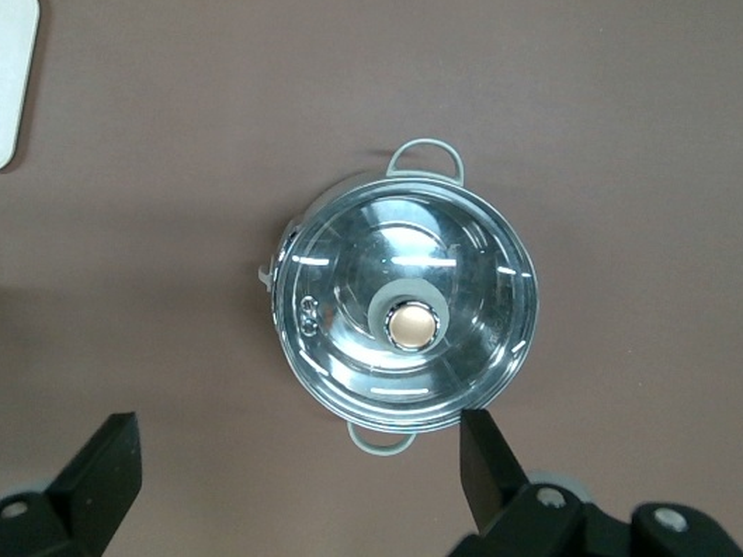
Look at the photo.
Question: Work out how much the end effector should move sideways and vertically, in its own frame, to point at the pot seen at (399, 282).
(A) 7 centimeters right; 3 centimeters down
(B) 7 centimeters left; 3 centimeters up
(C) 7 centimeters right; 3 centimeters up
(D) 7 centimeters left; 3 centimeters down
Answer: (A) 7 centimeters right; 3 centimeters down

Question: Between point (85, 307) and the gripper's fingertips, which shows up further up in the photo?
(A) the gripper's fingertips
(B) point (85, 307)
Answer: (B) point (85, 307)

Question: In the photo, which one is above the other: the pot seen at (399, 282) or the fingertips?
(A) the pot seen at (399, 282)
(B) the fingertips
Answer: (A) the pot seen at (399, 282)

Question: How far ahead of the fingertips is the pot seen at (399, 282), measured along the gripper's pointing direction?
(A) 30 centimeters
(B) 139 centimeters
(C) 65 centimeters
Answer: (A) 30 centimeters

